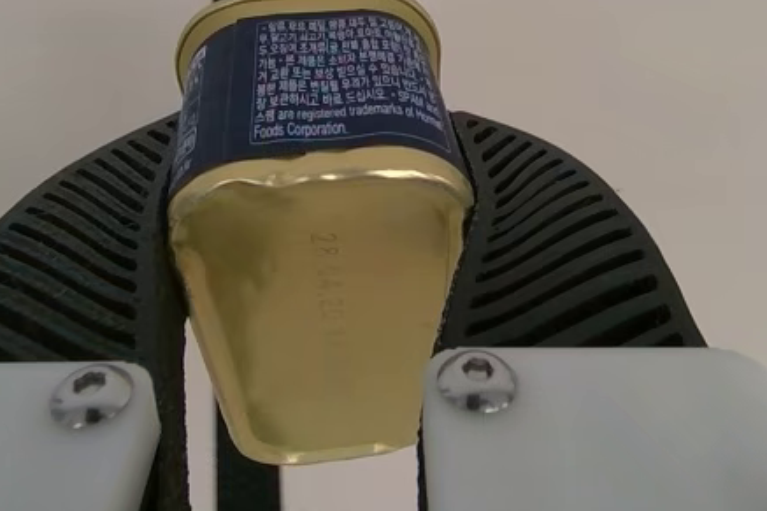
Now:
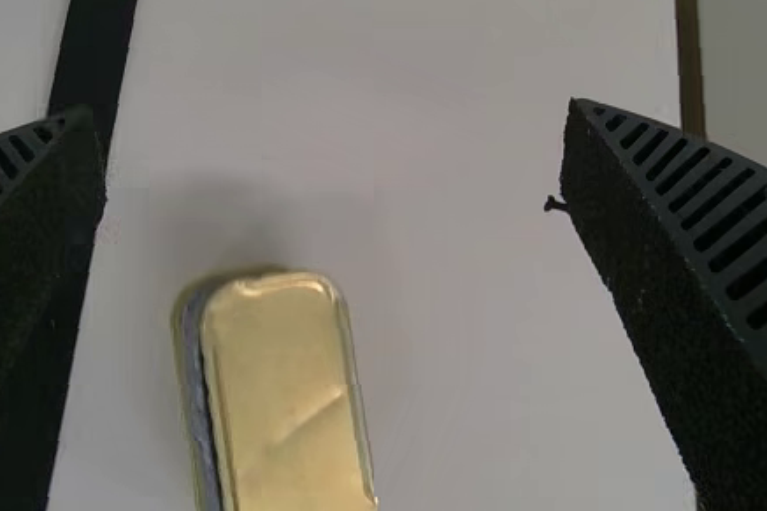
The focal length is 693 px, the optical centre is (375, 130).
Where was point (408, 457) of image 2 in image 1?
hidden
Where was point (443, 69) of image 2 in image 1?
[530, 34]
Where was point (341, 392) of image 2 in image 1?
hidden
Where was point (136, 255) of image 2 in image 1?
hidden
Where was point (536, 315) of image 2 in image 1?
[691, 223]
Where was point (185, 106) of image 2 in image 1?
hidden
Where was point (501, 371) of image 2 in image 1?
hidden
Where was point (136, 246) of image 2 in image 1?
hidden
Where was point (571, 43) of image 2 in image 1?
out of view
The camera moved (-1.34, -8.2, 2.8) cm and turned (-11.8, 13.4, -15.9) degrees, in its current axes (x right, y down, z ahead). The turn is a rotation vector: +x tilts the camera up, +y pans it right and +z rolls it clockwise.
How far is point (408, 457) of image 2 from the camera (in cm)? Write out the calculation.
Match in image 1: hidden, so can't triangulate
Depth ~ 27.9 cm
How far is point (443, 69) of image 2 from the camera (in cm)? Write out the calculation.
Match in image 1: (530, 34)
Lens distortion: small
Without the rotation = (530, 34) rotated by (11.8, -13.4, 15.9) degrees = (411, -86)
Shift in y = -86 - 69 = -155 px
Pixels from centre = -86 - 130 = -216 px
Depth = (focal length * move down - pixels from centre * move ahead) / shift = (693 * (-8.2) - (-216) * 2.8) / (-155) = (-5682.6 - (-604.8)) / (-155) = -5077.8 / (-155) = 32.8 cm
